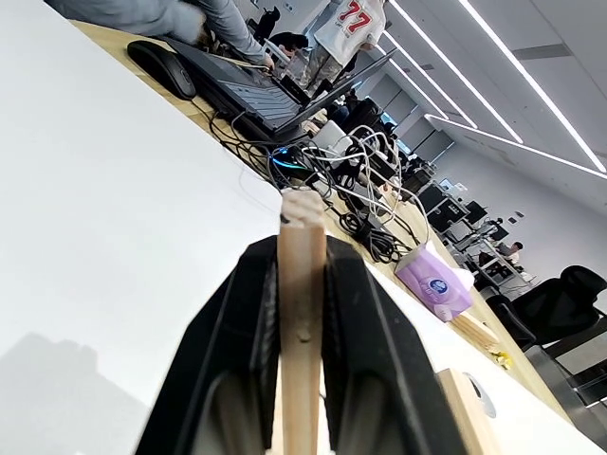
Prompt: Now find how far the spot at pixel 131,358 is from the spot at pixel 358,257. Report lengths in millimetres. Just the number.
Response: 133

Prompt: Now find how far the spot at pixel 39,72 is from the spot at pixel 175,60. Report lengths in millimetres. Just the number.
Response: 244

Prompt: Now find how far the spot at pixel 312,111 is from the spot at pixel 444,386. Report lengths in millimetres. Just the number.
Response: 479

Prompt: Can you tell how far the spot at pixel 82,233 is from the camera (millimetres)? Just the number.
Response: 173

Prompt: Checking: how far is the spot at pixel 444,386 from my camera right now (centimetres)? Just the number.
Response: 33.1

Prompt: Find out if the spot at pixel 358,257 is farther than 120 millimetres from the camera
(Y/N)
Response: N

